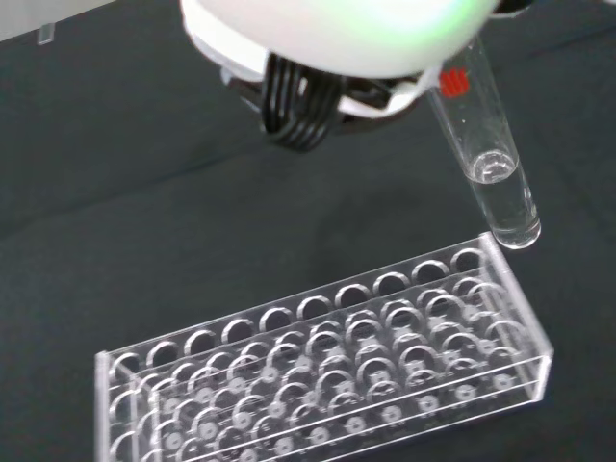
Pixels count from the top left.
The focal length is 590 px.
The z-distance from the camera to pixel (x=181, y=140) is 56.0 centimeters.
Relative to the camera, pixel (x=40, y=155) sits at a depth of 59.3 centimeters.
Between pixel (x=200, y=346) and pixel (x=222, y=181), the one closer to the camera is pixel (x=200, y=346).
The depth of pixel (x=451, y=388) is 36.7 centimeters.
